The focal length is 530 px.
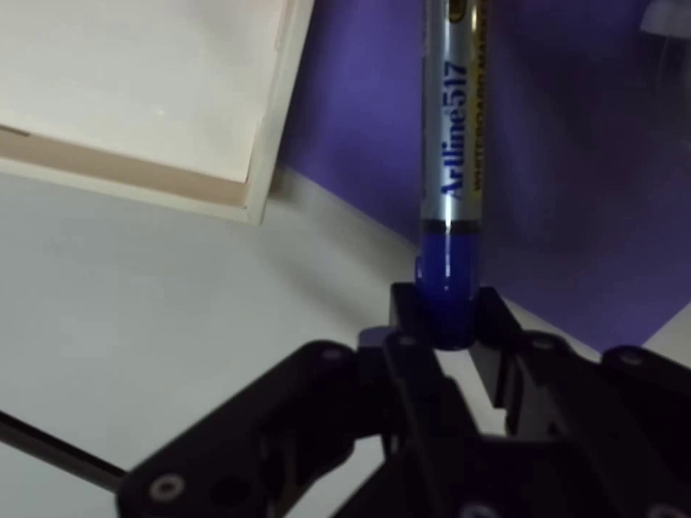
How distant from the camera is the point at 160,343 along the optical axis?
256mm

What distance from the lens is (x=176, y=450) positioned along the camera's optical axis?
9.0 centimetres

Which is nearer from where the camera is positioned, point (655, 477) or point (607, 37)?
point (655, 477)

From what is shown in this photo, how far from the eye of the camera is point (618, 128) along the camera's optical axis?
0.733 ft

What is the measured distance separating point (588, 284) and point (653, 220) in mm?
42

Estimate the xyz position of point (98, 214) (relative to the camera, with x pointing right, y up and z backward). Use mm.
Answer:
(-103, 18, -220)

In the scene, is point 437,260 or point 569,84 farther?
point 569,84

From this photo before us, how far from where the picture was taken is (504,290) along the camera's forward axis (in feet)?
0.853

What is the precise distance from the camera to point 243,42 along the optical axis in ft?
0.620

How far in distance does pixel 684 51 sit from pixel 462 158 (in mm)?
111

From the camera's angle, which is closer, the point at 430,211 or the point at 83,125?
the point at 430,211

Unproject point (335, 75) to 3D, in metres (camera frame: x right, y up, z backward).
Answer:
(-0.004, 0.070, -0.201)

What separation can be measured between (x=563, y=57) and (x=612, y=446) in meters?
0.169

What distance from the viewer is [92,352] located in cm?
25.5

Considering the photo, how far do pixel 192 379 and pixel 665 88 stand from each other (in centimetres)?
25.3

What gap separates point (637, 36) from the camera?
0.672 ft

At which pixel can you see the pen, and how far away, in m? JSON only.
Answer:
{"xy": [452, 143], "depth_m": 0.146}

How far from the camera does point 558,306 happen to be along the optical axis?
26.8cm
